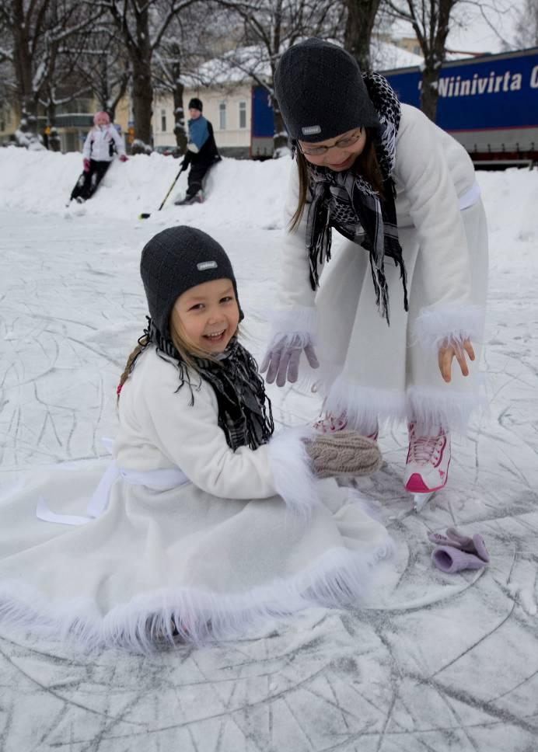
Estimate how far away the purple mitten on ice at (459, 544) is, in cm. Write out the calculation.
Opposite edges: (430, 536), (488, 556)
Actual size ≈ 16.6 cm
Apparent size = √((488 − 430)² + (556 − 536)²) = 61 px
Focal length ≈ 670 px
Depth = focal length × actual size / apparent size = 670 × 16.6 / 61 = 182.3 cm
